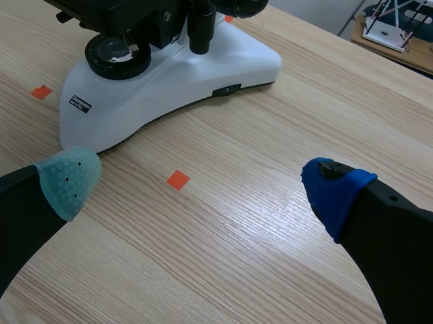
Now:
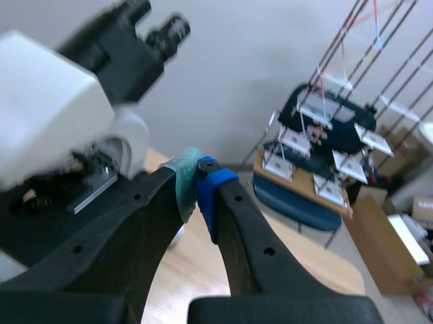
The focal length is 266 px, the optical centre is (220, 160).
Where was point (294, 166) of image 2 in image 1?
[408, 34]
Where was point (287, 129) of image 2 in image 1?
out of view
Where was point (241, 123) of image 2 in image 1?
out of view
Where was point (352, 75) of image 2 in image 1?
out of view
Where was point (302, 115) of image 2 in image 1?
out of view
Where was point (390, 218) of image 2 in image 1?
out of view
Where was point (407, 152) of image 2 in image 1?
out of view
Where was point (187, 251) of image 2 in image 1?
[286, 93]
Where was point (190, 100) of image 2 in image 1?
out of view
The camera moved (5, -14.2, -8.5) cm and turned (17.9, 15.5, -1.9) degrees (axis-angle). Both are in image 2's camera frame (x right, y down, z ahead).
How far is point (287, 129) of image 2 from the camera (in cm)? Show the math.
In image 1: out of view, so can't triangulate
Estimated depth: about 123.9 cm
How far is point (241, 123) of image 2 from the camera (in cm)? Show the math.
In image 1: out of view, so can't triangulate
Estimated depth: about 158.3 cm
